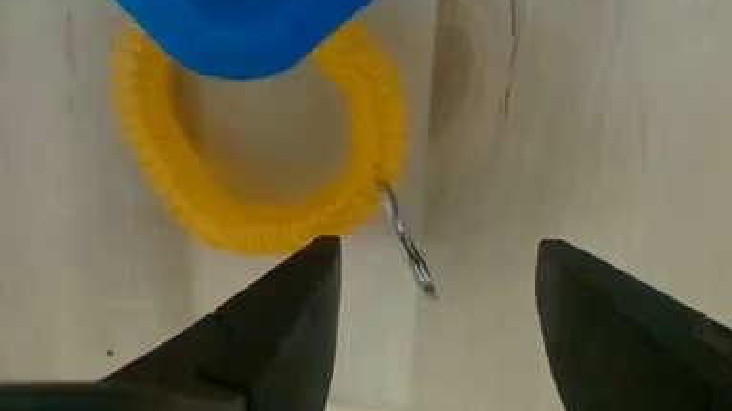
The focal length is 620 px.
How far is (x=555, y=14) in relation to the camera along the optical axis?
10.9cm

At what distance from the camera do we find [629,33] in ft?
0.36

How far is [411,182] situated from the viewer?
120 millimetres

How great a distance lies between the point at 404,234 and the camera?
0.12 metres

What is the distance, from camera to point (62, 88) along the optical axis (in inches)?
4.49

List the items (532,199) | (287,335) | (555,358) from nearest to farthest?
(287,335) < (555,358) < (532,199)

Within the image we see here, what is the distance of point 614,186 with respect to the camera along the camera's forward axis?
0.395 ft

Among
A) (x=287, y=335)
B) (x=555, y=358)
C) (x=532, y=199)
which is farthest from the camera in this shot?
(x=532, y=199)

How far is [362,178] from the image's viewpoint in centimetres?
11.8

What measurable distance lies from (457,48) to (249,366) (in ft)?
0.23

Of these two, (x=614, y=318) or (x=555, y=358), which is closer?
(x=614, y=318)

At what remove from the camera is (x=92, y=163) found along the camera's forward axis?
0.390 feet

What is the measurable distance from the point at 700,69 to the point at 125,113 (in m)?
0.11

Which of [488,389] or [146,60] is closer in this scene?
[146,60]

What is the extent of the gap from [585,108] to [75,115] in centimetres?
9.6

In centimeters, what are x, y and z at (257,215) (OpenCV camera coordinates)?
(-2.1, 0.2, 12.1)

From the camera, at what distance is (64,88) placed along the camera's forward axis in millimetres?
114

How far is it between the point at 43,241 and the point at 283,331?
77 mm

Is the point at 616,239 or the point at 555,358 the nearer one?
the point at 555,358

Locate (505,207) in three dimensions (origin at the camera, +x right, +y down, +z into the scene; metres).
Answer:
(0.028, 0.000, 0.122)

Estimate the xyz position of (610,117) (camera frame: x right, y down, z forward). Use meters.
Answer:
(0.047, -0.017, 0.116)

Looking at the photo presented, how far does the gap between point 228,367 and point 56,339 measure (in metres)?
0.09
